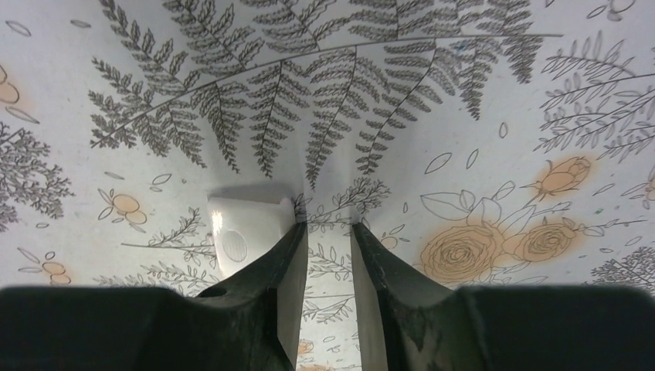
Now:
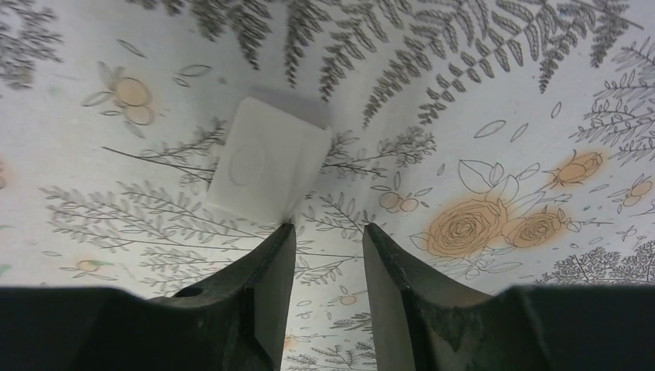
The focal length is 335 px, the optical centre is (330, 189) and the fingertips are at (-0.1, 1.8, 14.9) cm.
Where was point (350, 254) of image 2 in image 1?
[351, 293]
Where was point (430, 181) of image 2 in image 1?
[399, 219]
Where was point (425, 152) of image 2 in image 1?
[381, 196]
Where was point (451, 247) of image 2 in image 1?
[454, 273]
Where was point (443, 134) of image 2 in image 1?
[391, 177]
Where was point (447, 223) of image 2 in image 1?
[437, 252]
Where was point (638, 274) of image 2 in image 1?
out of view
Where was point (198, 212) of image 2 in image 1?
[207, 278]
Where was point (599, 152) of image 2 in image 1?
[581, 156]
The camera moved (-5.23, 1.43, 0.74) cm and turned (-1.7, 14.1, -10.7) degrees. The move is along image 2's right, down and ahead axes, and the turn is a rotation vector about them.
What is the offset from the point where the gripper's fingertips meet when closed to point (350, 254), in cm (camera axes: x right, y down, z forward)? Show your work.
Match in image 1: (351, 293)
Lens distortion: small
Without the rotation = (351, 293) rotated by (1.7, -14.1, 10.7) degrees = (249, 279)
Shift in x = 249 - 350 = -101 px
Pixels from centre = 249 - 330 = -81 px
Depth = (focal length × move right - pixels from centre × move ahead) / shift = (335 × (-5.23) - (-81) × 0.74) / (-101) = (-1752.05 - (-59.94)) / (-101) = -1692.11 / (-101) = 16.8 cm
Right of the camera = (x - centre x) × depth / focal length = (350 - 330) × 16.8 / 335 = 1.0 cm
Down from the camera = (y - centre y) × depth / focal length = (254 - 189) × 16.8 / 335 = 3.3 cm
From the fingertips = (right, down, depth) - fingertips = (1.0, 3.3, 16.8) - (-0.1, 1.8, 14.9) = (1.1, 1.5, 1.9) cm
If I closed now, would that point be between the fingertips? no
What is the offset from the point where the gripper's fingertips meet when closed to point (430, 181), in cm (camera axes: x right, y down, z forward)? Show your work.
Match in image 1: (399, 219)
Lens distortion: small
Without the rotation = (399, 219) rotated by (1.7, -14.1, 10.7) degrees = (310, 213)
Shift in x = 310 - 430 = -120 px
Pixels from centre = 310 - 330 = -20 px
Depth = (focal length × move right - pixels from centre × move ahead) / shift = (335 × (-5.23) - (-20) × 0.74) / (-120) = (-1752.05 - (-14.8)) / (-120) = -1737.25 / (-120) = 14.5 cm
Right of the camera = (x - centre x) × depth / focal length = (430 - 330) × 14.5 / 335 = 4.3 cm
Down from the camera = (y - centre y) × depth / focal length = (181 - 189) × 14.5 / 335 = -0.3 cm
From the fingertips = (right, down, depth) - fingertips = (4.3, -0.3, 14.5) - (-0.1, 1.8, 14.9) = (4.4, -2.1, -0.4) cm
If I closed now, would that point be between the fingertips? maybe
